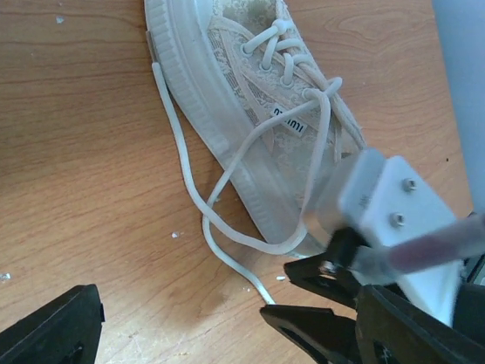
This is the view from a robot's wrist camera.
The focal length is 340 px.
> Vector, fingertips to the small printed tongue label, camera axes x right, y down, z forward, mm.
(42, -70, 114)
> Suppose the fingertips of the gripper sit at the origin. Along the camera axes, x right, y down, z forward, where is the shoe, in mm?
(4, -106, 106)
